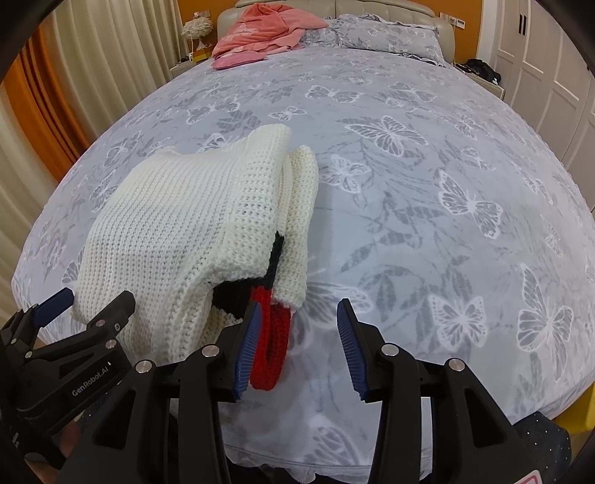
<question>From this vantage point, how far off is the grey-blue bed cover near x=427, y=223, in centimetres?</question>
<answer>22.7 centimetres</answer>
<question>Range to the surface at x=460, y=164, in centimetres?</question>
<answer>28.7 centimetres</answer>
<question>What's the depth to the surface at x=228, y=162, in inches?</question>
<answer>8.0 inches</answer>
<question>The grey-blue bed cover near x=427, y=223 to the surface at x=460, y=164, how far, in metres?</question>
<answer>0.172 metres</answer>
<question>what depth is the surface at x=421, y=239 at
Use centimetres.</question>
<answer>21.6 centimetres</answer>
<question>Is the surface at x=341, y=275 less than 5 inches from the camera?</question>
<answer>No</answer>
